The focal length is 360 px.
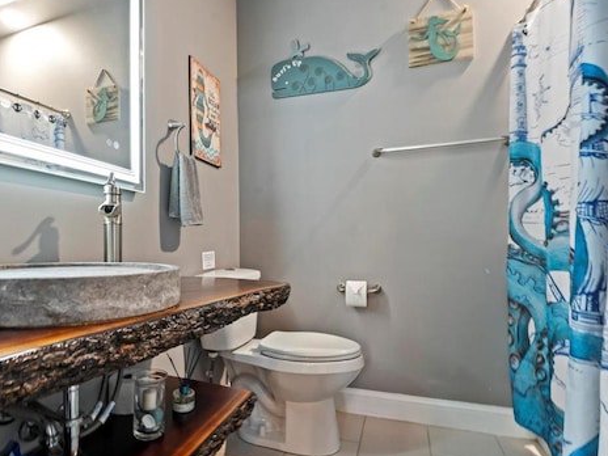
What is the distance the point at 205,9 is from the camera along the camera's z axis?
1823 millimetres

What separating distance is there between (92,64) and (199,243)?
87 cm

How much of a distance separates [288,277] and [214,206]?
61 centimetres

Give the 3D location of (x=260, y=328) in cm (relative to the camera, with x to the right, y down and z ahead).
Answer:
(-27, 61, 213)

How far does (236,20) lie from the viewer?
2.23 m

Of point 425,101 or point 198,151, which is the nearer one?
point 198,151

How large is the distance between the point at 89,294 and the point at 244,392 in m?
0.79

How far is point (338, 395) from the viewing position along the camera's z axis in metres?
2.00

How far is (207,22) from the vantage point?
185cm

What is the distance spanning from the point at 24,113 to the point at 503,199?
199 centimetres

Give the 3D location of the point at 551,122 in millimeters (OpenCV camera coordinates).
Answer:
(878, -377, 1435)

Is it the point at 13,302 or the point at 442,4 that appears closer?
the point at 13,302

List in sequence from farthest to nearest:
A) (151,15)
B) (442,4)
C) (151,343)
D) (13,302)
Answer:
(442,4)
(151,15)
(151,343)
(13,302)

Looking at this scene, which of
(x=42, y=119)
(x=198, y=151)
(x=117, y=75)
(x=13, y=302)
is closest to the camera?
(x=13, y=302)

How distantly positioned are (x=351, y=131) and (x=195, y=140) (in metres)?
0.89

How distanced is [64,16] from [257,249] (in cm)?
145

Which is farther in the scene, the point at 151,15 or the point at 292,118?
the point at 292,118

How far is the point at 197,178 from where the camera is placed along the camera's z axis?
4.99 feet

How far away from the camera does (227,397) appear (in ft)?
3.64

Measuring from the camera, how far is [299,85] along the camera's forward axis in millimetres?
2147

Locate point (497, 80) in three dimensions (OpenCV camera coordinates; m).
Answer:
(0.93, -0.72, 1.93)

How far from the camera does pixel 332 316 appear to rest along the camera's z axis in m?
2.05

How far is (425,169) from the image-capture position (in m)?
1.98
